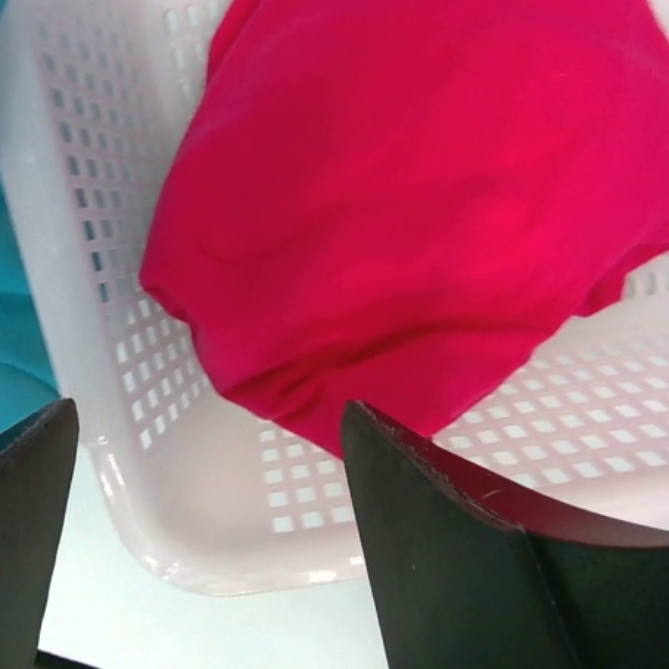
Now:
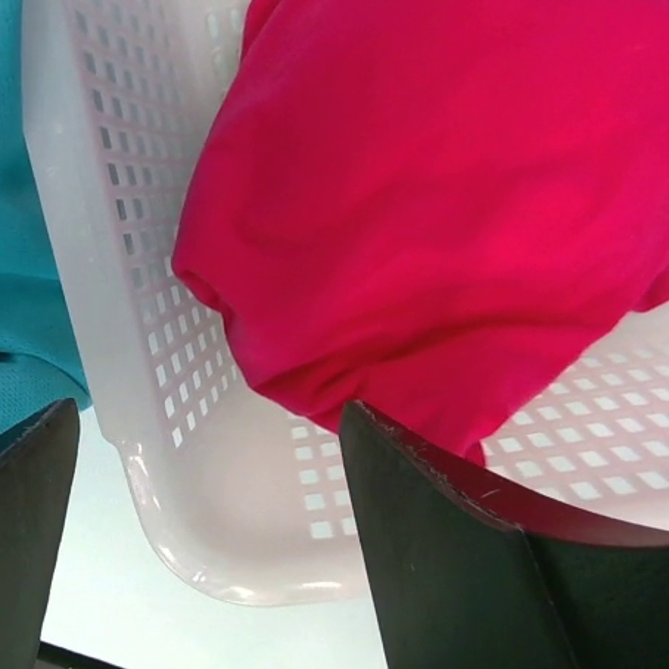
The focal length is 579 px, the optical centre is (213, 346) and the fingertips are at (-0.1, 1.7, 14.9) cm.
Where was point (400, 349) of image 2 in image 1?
[357, 355]
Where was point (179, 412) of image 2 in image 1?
[148, 416]
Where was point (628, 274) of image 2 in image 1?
[567, 281]
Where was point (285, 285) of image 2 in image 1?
[245, 296]
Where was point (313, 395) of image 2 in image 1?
[276, 399]
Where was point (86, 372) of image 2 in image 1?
[58, 379]
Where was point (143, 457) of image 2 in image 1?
[113, 457]
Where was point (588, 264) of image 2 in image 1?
[528, 272]
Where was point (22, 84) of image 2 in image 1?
out of view
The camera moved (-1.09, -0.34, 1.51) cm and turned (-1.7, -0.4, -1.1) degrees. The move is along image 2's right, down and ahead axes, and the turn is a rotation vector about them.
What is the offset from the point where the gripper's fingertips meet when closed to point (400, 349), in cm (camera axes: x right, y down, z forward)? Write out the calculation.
Match in image 1: (357, 355)
Lens distortion: small
Corrected for the turn = (357, 355) rotated by (1.7, 0.4, 1.1) degrees = (361, 341)
Shift in x = 361 − 400 = -39 px
Pixels from centre = 361 − 213 = 148 px
Depth = (focal length × move right − pixels from centre × move ahead) / shift = (579 × (-1.09) − 148 × 1.51) / (-39) = (-631.11 − 223.48) / (-39) = -854.59 / (-39) = 21.9 cm
Right of the camera = (x − centre x) × depth / focal length = (400 − 213) × 21.9 / 579 = 7.1 cm
Down from the camera = (y − centre y) × depth / focal length = (349 − 346) × 21.9 / 579 = 0.1 cm
From the fingertips = (right, down, depth) − fingertips = (7.1, 0.1, 21.9) − (-0.1, 1.7, 14.9) = (7.2, -1.6, 7.0) cm
Between the fingers? no
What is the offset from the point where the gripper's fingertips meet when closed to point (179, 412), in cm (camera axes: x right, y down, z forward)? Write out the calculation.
Match in image 1: (148, 416)
Lens distortion: small
Corrected for the turn = (148, 416) rotated by (1.7, 0.4, 1.1) degrees = (151, 397)
Shift in x = 151 − 179 = -28 px
Pixels from centre = 151 − 213 = -62 px
Depth = (focal length × move right − pixels from centre × move ahead) / shift = (579 × (-1.09) − (-62) × 1.51) / (-28) = (-631.11 − (-93.62)) / (-28) = -537.49 / (-28) = 19.2 cm
Right of the camera = (x − centre x) × depth / focal length = (179 − 213) × 19.2 / 579 = -1.1 cm
Down from the camera = (y − centre y) × depth / focal length = (412 − 346) × 19.2 / 579 = 2.2 cm
From the fingertips = (right, down, depth) − fingertips = (-1.1, 2.2, 19.2) − (-0.1, 1.7, 14.9) = (-1.0, 0.5, 4.3) cm
Between the fingers? no
